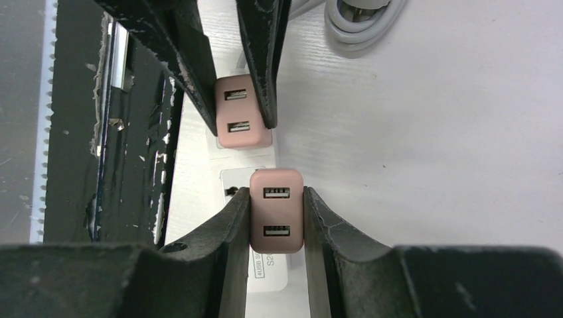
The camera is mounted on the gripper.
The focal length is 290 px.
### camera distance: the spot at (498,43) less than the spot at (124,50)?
yep

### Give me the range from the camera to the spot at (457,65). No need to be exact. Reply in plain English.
Estimated at 21 centimetres.

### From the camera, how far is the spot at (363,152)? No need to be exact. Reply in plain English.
I'd say 23 centimetres.

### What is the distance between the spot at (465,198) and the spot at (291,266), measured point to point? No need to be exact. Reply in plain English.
Approximately 15 centimetres.

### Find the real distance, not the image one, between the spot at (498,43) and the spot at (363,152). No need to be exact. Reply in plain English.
About 12 centimetres.

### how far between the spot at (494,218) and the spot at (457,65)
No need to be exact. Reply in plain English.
roughly 12 centimetres

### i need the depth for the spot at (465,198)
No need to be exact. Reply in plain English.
Depth: 22 centimetres.

